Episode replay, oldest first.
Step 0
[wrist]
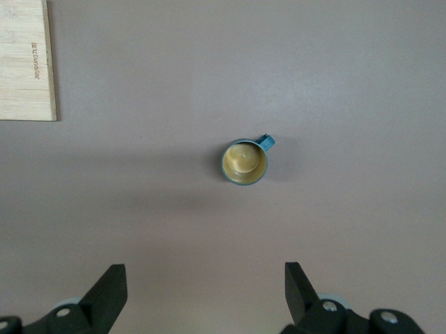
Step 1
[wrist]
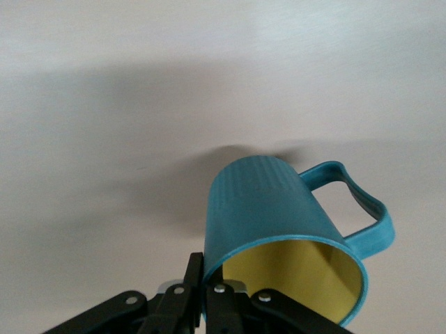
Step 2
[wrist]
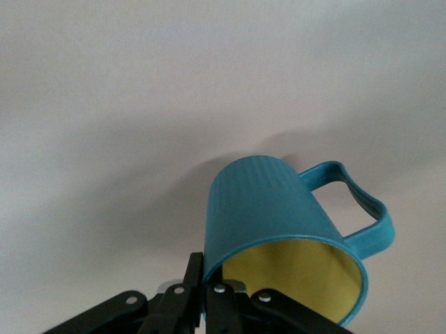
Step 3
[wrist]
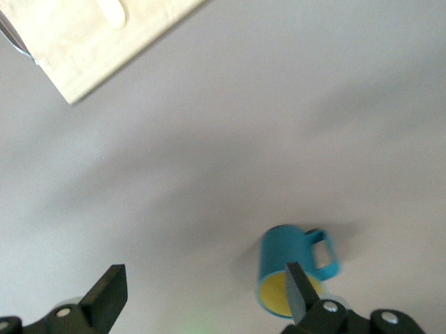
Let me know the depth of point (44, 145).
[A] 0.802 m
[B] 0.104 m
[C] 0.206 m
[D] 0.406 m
D
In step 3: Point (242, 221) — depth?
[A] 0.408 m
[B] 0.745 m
A
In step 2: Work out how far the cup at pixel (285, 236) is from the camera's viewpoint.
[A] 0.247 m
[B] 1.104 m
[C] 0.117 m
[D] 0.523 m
C
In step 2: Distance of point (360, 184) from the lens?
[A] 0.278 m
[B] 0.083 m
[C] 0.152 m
A
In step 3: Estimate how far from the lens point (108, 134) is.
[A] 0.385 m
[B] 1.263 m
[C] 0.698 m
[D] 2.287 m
A
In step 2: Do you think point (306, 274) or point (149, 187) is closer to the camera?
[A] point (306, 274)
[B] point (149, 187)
A
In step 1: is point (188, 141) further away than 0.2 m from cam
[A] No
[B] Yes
B
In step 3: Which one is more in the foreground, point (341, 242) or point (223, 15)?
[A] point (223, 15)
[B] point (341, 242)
A
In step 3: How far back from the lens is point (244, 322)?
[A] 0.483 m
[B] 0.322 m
A
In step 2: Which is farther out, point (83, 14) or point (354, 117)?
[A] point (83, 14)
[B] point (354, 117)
B
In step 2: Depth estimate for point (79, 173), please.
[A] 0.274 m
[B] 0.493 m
A
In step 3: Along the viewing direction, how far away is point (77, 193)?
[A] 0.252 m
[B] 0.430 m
B
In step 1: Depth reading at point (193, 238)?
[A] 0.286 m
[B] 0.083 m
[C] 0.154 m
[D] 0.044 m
A
